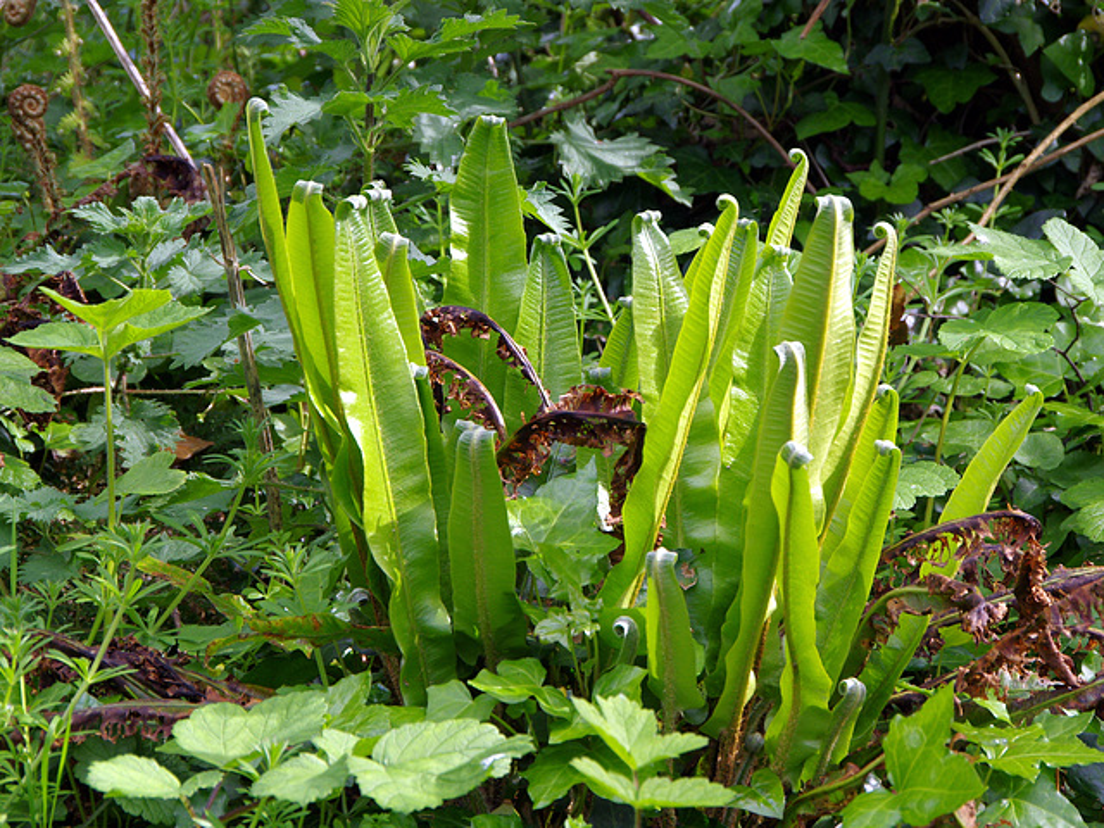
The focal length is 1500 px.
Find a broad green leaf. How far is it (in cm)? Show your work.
Location: (388, 454)
Endpoints: (344, 202), (423, 699)
Apparent span = sqrt((423 - 344)^2 + (699 - 202)^2) = 503 px
Real span: about 28.9 cm
Depth = focal length * real span / apparent span = 1500 * 28.9 / 503 = 86.2 cm
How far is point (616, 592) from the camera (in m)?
0.878
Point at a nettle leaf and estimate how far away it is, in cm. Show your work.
Location: (435, 763)
Endpoints: (357, 780), (530, 740)
Apparent span = sqrt((530 - 357)^2 + (780 - 740)^2) = 178 px
Real span: about 8.8 cm
Depth = focal length * real span / apparent span = 1500 * 8.8 / 178 = 74.2 cm
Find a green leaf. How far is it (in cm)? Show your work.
Location: (483, 551)
Endpoints: (468, 423), (494, 666)
Apparent span = sqrt((494 - 468)^2 + (666 - 423)^2) = 244 px
Real span: about 13.9 cm
Depth = focal length * real span / apparent span = 1500 * 13.9 / 244 = 85.5 cm
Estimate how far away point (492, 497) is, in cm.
83.1
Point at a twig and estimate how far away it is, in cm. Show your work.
Location: (245, 340)
Endpoints: (207, 164), (276, 530)
Apparent span = sqrt((276 - 207)^2 + (530 - 164)^2) = 372 px
Real span: about 27.7 cm
Depth = focal length * real span / apparent span = 1500 * 27.7 / 372 = 111.7 cm
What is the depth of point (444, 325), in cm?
92.3
